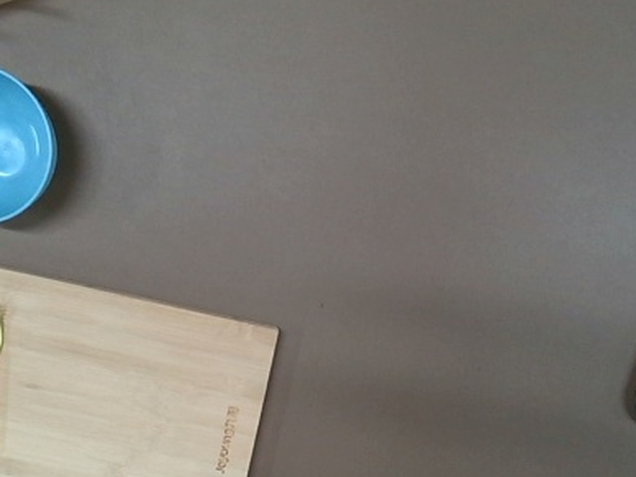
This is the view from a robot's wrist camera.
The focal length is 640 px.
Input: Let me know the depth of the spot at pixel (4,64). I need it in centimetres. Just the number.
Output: 59.8
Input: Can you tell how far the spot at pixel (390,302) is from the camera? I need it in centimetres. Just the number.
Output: 61.6
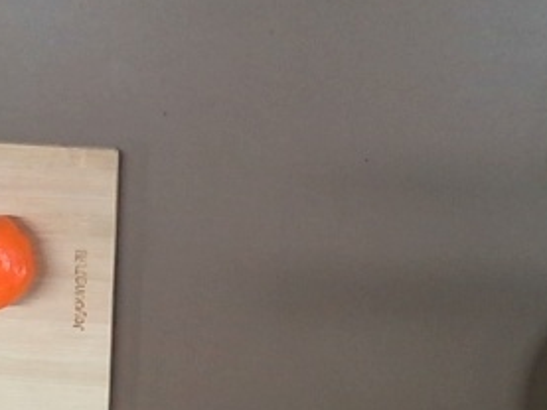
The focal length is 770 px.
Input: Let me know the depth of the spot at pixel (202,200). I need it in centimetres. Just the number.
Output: 63.0
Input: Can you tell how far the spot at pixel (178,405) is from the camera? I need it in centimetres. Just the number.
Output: 66.1
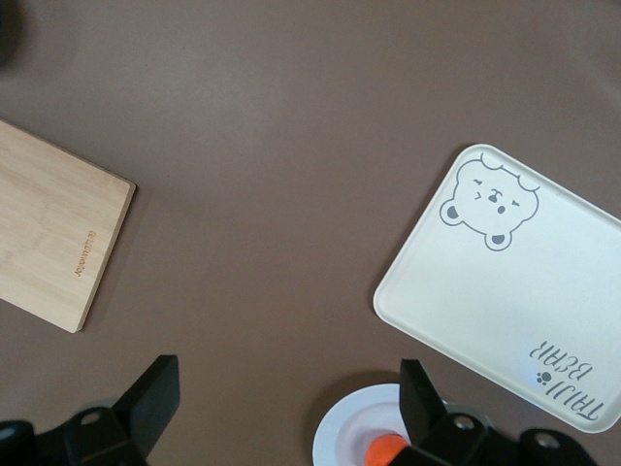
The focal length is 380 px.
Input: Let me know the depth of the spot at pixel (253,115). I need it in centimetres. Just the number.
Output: 49.5
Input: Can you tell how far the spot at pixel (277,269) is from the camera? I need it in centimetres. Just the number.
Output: 52.3
